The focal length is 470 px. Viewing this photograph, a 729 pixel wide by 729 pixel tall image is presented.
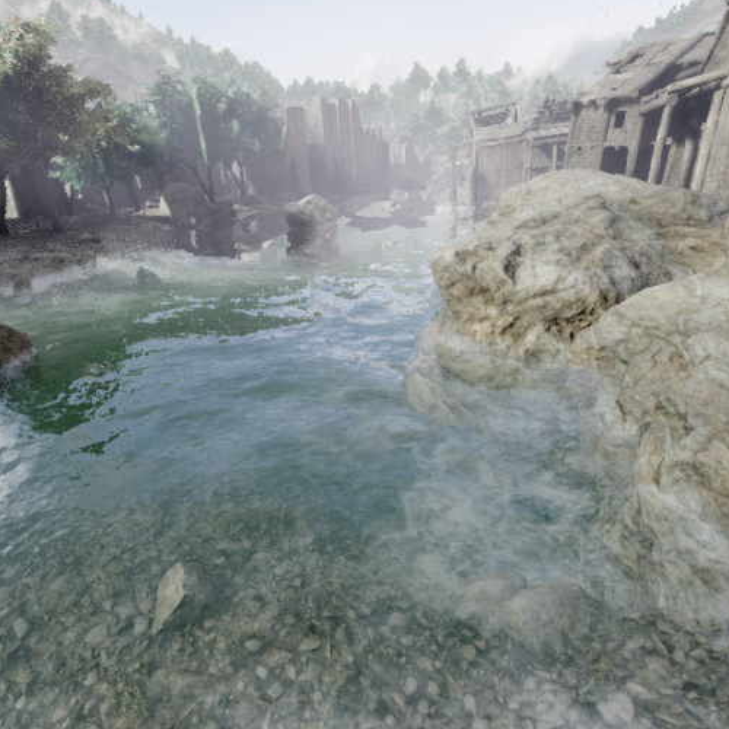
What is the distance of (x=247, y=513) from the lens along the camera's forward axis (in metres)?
6.99

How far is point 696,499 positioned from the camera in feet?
17.9

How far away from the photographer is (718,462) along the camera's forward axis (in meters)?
5.41

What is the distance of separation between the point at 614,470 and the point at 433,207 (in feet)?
172

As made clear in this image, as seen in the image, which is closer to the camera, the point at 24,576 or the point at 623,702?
the point at 623,702

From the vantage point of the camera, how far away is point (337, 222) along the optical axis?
120ft

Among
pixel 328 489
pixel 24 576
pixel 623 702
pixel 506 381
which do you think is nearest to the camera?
pixel 623 702

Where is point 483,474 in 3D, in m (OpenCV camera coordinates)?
(2.01, 1.87, 8.09)

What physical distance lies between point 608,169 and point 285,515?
35.7 m

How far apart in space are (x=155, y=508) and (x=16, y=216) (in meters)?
48.9

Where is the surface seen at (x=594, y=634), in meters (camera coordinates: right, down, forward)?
(2.46, 2.90, 5.17)

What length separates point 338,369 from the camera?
12729 mm

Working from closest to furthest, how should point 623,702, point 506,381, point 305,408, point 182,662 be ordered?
1. point 623,702
2. point 182,662
3. point 506,381
4. point 305,408

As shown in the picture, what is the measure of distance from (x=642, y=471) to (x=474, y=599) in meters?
2.65

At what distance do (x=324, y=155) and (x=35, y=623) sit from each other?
6946 cm

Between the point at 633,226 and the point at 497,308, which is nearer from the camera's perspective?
the point at 497,308

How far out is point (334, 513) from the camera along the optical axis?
726cm

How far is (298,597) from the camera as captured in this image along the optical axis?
5.55 m

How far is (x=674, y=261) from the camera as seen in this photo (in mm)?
10858

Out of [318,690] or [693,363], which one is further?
[693,363]

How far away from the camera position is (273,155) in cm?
5783

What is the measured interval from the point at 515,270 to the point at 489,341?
1576 mm

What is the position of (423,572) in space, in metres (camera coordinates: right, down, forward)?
(0.82, 2.94, 6.71)
